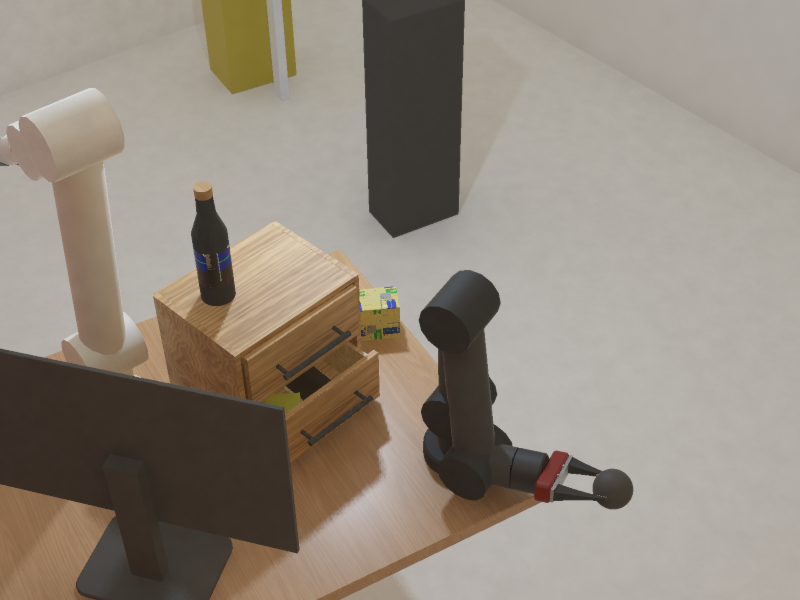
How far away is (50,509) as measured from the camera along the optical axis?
6.768 feet

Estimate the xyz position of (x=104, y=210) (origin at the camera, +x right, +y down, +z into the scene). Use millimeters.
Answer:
(-455, -138, 1849)

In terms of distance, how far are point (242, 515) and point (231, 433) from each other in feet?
0.605

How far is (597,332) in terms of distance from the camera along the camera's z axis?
11.749ft

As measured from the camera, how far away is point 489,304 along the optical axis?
1.903m

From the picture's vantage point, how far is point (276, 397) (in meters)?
2.152

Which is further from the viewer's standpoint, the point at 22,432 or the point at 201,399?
the point at 22,432

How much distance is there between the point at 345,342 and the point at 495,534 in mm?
1073

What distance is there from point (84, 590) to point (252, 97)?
9.530ft

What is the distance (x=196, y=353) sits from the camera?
2.061m

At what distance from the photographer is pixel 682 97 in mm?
4457

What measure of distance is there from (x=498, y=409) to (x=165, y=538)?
4.949 feet

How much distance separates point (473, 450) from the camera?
6.579 ft

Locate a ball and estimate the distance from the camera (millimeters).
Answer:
(613, 488), 1946 millimeters

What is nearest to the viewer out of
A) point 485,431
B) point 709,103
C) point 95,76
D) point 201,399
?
point 201,399

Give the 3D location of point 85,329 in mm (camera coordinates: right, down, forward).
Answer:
(-531, 50, 2029)

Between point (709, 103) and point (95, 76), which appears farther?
point (95, 76)

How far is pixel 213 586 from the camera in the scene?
6.342 feet
